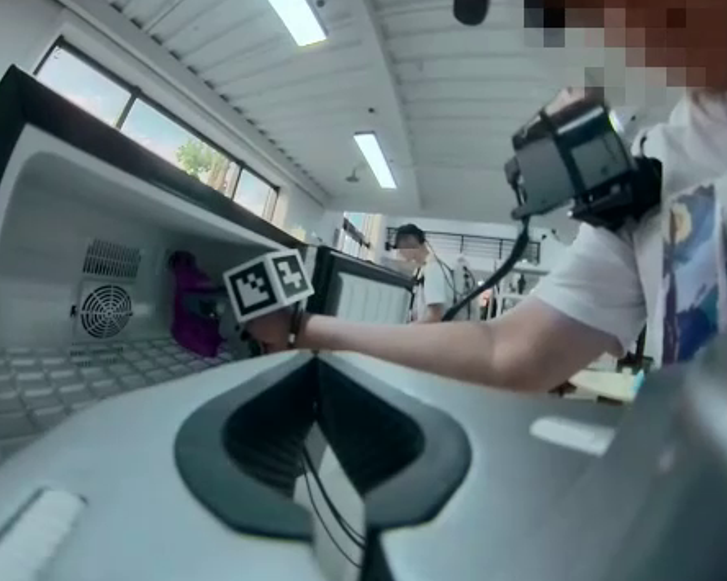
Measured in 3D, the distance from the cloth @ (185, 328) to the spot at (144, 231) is 6.3in.
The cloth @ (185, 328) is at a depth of 12.5in.
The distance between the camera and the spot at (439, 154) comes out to 100.5in.
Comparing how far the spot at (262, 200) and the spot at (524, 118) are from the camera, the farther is the spot at (262, 200).
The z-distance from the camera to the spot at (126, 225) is 9.1in.
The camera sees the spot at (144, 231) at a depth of 10.3in.
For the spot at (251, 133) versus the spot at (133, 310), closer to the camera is the spot at (133, 310).
